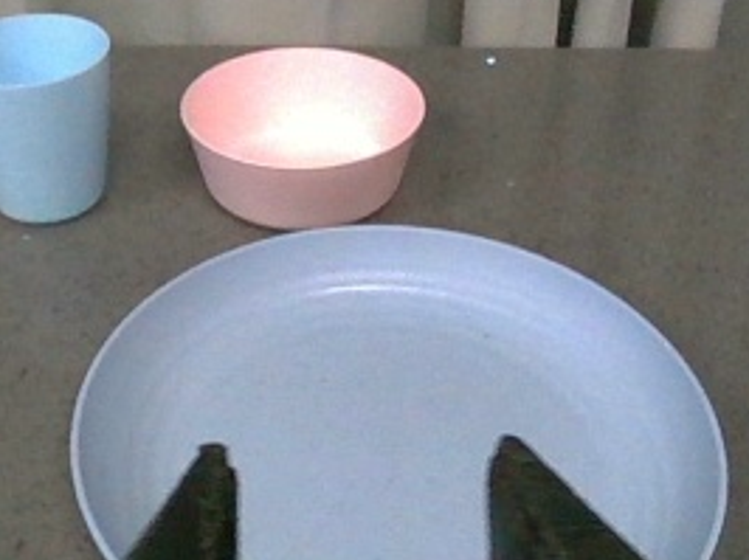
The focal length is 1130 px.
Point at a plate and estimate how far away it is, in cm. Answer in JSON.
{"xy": [364, 358], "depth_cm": 45.5}
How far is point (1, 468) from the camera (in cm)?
41.6
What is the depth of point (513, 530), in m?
0.09
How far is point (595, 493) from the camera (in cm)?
39.5
